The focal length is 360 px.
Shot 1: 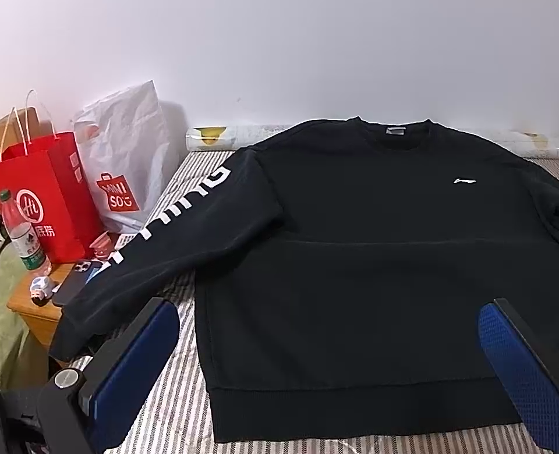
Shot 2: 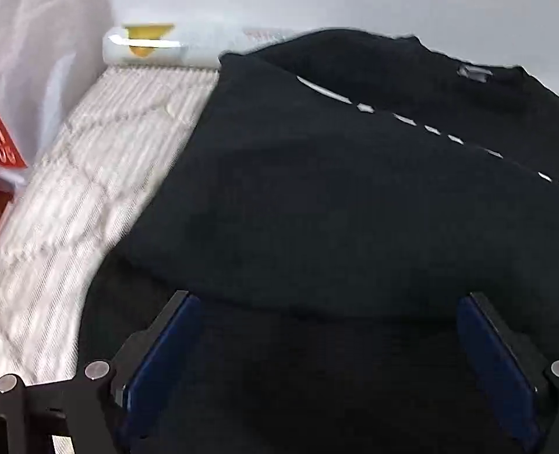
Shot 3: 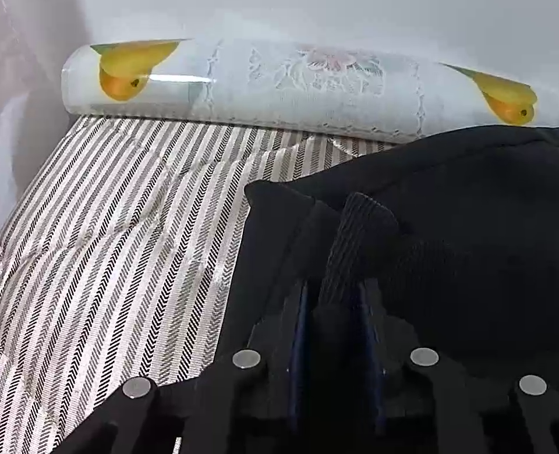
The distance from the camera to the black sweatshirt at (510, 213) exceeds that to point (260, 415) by 0.077 m.
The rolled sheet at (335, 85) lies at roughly 0.185 m from the camera.
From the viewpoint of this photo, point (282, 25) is 0.211 m away.
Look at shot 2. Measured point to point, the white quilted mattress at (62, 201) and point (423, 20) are 0.422 m apart.
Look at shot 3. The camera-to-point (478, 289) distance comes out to 0.119 m.
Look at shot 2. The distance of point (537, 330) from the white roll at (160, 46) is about 0.435 m.
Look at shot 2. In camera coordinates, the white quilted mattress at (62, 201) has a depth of 0.242 m.
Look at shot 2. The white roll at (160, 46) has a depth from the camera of 0.340 m.
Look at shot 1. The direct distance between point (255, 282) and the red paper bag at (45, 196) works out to 0.528 m.
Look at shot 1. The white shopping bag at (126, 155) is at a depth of 0.668 m.
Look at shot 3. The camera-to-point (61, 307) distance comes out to 0.141 m.
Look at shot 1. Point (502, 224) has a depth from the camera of 0.463 m.
